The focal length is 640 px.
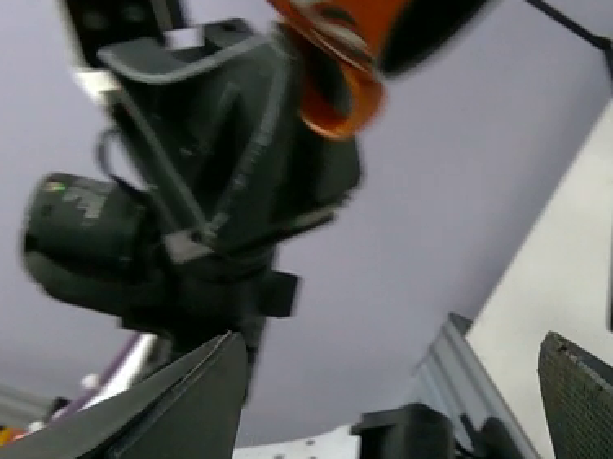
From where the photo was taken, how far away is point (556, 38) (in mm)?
663

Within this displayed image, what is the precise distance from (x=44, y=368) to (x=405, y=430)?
47.0 centimetres

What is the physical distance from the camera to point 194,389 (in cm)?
11.4

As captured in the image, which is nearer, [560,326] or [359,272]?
[560,326]

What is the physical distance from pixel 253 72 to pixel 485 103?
20.96 inches

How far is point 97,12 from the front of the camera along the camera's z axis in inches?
11.65

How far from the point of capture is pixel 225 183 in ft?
0.77

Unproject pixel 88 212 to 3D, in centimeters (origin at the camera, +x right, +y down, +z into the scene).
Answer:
(-9.9, -0.7, 31.2)

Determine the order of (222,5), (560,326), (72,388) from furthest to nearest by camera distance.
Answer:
1. (72,388)
2. (222,5)
3. (560,326)

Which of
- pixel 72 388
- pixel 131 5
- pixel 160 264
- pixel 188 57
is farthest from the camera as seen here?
pixel 72 388

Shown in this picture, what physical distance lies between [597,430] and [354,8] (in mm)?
102

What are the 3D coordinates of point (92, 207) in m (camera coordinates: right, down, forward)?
(-0.098, -0.010, 0.314)

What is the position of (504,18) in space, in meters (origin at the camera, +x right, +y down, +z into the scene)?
(0.206, -0.220, 0.654)

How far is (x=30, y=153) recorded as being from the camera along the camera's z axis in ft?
2.23

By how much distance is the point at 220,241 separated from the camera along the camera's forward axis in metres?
0.23

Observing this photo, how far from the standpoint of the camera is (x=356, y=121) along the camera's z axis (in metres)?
0.21

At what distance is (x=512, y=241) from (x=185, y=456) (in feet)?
2.24

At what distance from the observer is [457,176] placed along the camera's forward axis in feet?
2.32

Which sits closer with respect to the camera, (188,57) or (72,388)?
(188,57)

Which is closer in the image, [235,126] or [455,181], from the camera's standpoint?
[235,126]

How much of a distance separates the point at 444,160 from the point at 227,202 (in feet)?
1.68

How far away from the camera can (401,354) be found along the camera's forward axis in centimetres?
78.0

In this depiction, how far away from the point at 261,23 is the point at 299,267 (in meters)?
0.26
